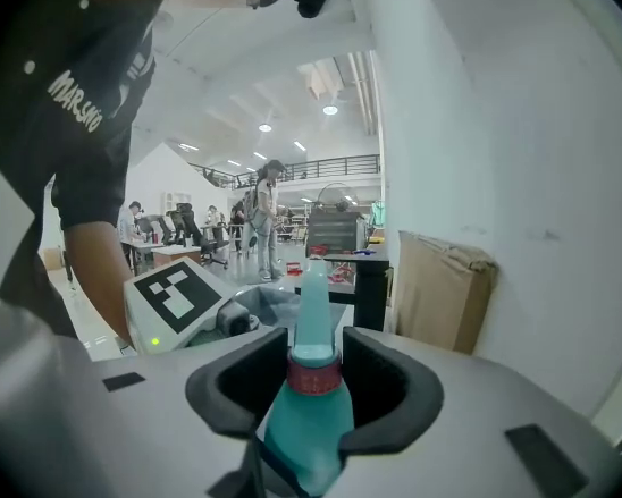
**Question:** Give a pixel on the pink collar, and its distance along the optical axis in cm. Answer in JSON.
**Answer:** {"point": [314, 377], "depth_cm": 8.5}

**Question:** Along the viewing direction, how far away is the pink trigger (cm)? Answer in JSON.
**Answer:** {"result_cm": null}

